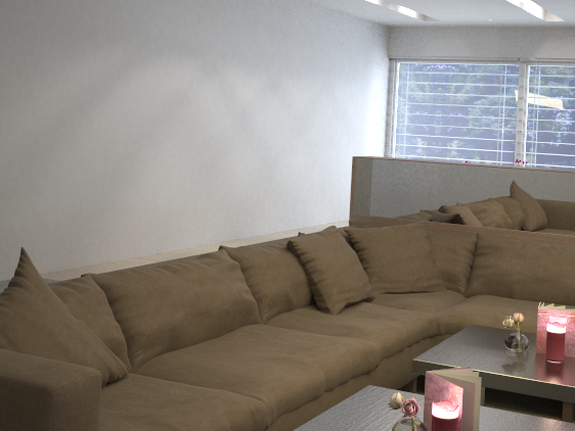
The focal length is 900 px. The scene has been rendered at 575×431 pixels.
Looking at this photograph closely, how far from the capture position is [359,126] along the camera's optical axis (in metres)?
11.2

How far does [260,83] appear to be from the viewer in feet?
29.7

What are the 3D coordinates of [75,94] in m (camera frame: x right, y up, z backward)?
(-1.57, 0.90, -6.76)

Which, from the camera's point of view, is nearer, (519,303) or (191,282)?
(191,282)

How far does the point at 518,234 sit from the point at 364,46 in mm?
6864

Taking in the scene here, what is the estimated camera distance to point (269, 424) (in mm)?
2748

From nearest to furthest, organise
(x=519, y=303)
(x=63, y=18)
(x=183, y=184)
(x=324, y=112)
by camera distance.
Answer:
(x=519, y=303) → (x=63, y=18) → (x=183, y=184) → (x=324, y=112)

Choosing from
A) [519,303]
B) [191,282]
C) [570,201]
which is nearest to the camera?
[191,282]

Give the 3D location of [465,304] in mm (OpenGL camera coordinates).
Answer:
(806, -404, -4133)

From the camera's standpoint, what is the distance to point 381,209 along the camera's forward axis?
197 inches

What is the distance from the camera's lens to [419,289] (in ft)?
14.3

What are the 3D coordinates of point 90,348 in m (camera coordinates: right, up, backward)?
(-0.54, -0.36, -2.62)

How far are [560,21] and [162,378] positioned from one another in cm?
853

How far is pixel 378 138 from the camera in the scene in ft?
38.6

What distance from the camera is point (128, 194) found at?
7.43 meters

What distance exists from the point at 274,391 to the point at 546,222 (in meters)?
2.27

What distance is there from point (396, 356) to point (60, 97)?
3.90m

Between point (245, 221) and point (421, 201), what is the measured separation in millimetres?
4309

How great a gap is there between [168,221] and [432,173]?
3586 millimetres

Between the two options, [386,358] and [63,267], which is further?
[63,267]

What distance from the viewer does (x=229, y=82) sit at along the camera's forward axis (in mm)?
8545

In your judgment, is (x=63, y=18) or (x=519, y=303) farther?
(x=63, y=18)

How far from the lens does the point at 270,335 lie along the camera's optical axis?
341cm
